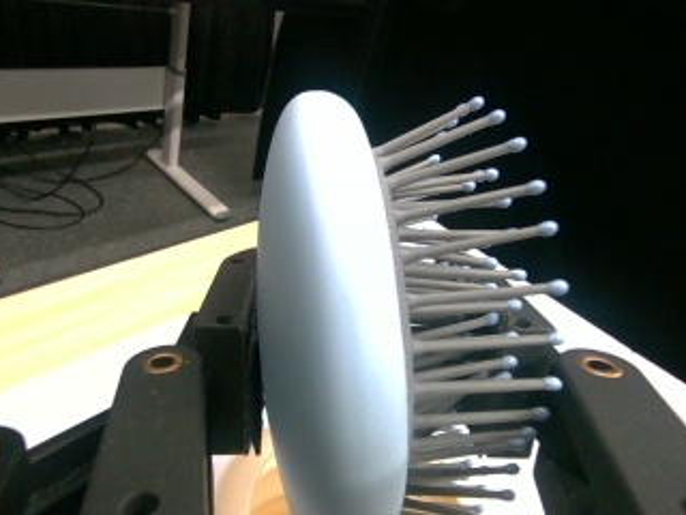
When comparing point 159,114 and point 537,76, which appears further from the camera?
point 159,114

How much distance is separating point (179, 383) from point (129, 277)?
343mm

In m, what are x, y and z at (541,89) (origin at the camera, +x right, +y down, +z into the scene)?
(0.441, -0.377, 1.069)

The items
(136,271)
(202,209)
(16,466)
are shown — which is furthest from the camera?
(202,209)

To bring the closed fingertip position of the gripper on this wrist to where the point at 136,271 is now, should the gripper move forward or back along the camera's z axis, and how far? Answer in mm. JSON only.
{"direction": "forward", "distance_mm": 269}

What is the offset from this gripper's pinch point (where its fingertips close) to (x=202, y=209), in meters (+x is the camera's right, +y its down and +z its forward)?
(-0.496, -0.177, 1.488)

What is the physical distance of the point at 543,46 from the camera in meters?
1.060

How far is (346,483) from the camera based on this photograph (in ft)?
0.204

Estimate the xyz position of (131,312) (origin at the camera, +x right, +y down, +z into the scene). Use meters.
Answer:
(-0.162, 0.042, 0.345)

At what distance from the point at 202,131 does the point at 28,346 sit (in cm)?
193.8

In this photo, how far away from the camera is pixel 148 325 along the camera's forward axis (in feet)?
1.103

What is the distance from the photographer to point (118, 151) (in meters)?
1.740

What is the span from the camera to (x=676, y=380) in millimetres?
437

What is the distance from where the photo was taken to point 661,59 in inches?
37.46

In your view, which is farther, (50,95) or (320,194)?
(50,95)

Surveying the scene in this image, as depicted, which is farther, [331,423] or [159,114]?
[159,114]

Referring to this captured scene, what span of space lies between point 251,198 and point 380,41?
0.752 m

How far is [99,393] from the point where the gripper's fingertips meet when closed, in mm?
225

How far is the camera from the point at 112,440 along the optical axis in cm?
5.6

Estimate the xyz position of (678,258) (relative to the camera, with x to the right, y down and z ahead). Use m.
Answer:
(0.673, 0.002, 0.979)

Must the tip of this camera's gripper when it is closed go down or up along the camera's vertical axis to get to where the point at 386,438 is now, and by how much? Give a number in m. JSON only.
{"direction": "down", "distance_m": 0.017}

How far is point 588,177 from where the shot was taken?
104.1 cm

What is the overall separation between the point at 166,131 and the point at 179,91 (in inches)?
6.28

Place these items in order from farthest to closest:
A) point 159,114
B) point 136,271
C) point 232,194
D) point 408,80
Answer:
point 159,114
point 232,194
point 408,80
point 136,271

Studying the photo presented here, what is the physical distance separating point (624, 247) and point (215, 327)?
1129 mm

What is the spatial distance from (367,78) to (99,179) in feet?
3.212

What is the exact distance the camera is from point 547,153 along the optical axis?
108.1 cm
